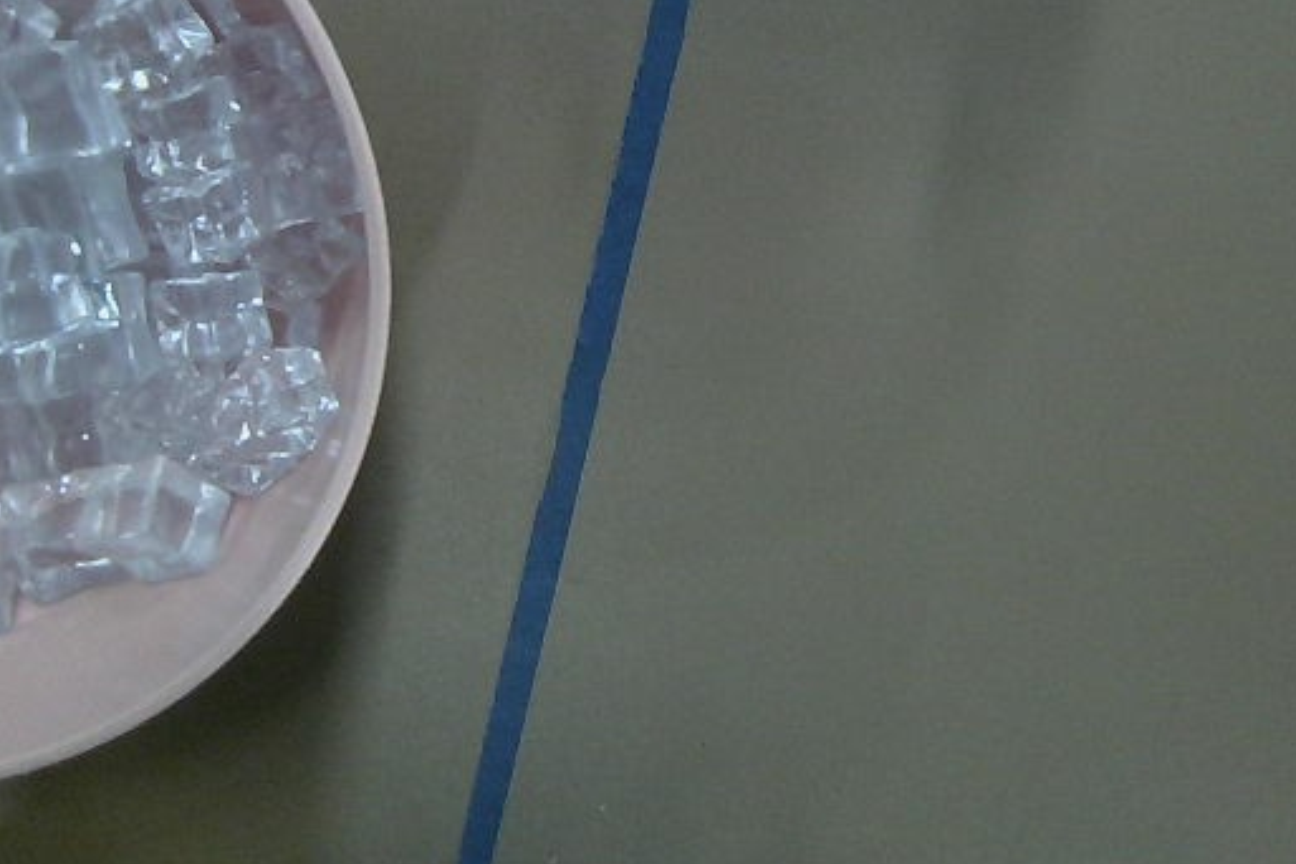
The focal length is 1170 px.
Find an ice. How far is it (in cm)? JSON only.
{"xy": [205, 314], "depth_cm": 26.2}
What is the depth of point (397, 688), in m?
0.33
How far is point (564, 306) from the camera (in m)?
0.32
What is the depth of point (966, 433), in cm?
32.7
